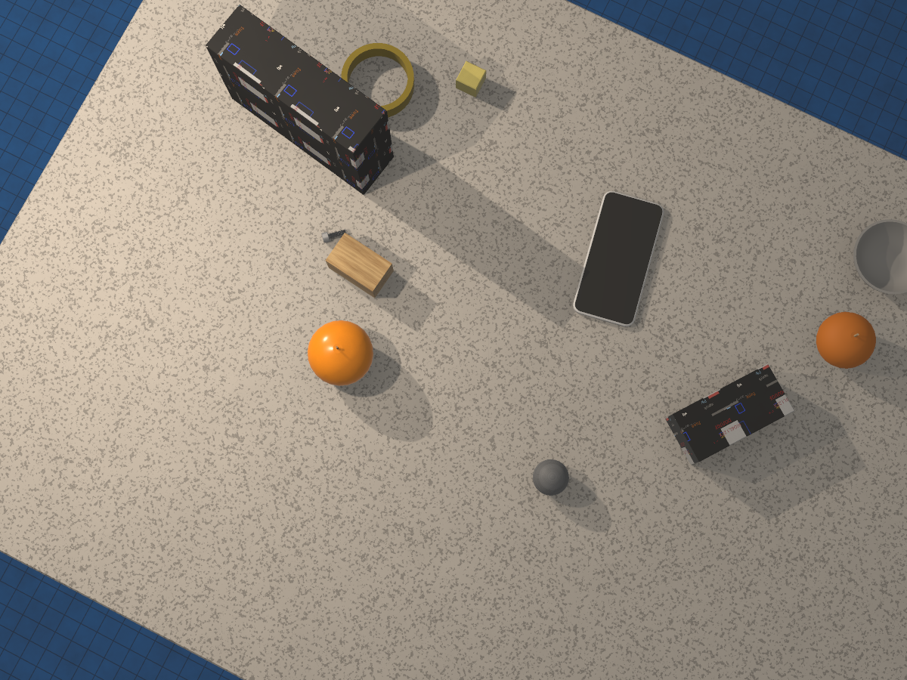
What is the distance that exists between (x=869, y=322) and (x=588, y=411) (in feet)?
1.20

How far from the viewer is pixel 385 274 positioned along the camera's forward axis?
1396 mm

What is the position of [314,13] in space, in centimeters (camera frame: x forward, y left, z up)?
(148.4, 17.8, 42.0)

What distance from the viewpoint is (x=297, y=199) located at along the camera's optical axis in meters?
1.44

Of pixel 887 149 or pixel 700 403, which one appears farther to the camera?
pixel 887 149

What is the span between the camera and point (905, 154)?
2.37 m

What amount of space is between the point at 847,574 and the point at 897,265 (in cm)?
38.4

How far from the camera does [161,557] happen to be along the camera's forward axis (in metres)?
1.37

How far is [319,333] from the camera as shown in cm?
135.6

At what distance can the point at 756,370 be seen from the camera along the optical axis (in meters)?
1.36

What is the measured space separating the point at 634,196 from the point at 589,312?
0.16m

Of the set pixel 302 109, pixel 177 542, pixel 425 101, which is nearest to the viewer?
pixel 302 109

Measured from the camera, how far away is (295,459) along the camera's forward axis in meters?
1.39

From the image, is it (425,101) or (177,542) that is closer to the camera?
(177,542)

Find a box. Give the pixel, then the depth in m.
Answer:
(302, 99), 1.292 m

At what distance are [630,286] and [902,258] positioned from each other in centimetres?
34.1

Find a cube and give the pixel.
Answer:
(471, 78)

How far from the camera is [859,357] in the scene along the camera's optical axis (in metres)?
1.36

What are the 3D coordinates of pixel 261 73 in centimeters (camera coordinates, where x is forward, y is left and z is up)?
(129.7, 21.5, 29.9)
